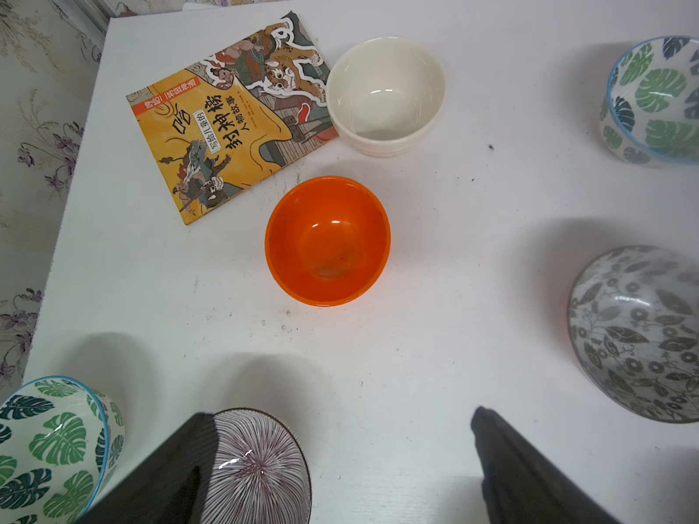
How far off is point (153, 183) from whoever took this picture?
(a) 13.9 in
(b) 25.4 in

a

Camera-to-point (244, 325) range?
(a) 12.0 in
(b) 36.5 in
(c) 20.9 in

a

How much distance separates the camera from point (268, 191)?
(a) 8.5 in
(b) 5.5 in
(c) 13.2 in
(d) 3.5 in

c

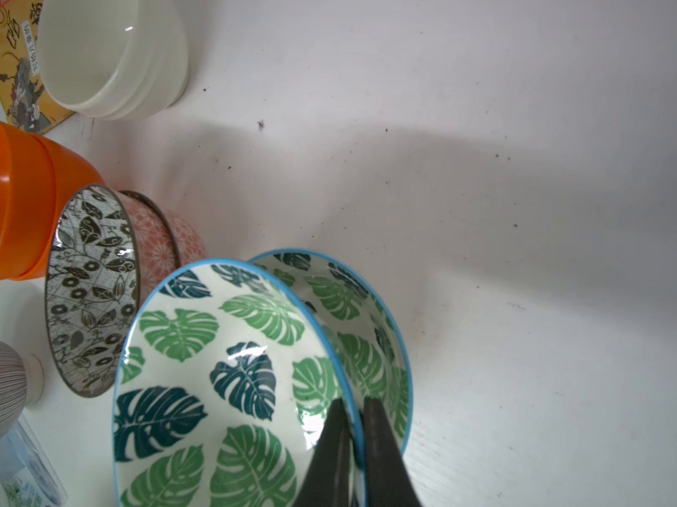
How far off is point (202, 154) from whoever took this picture?
(a) 17.5 in
(b) 9.5 in
(c) 5.2 in
(d) 32.0 in

b

Camera-to-point (159, 140) range?
(a) 10.4 in
(b) 6.0 in

a

How much distance separates the camera from point (459, 178)?
(a) 12.5 in
(b) 6.5 in

b

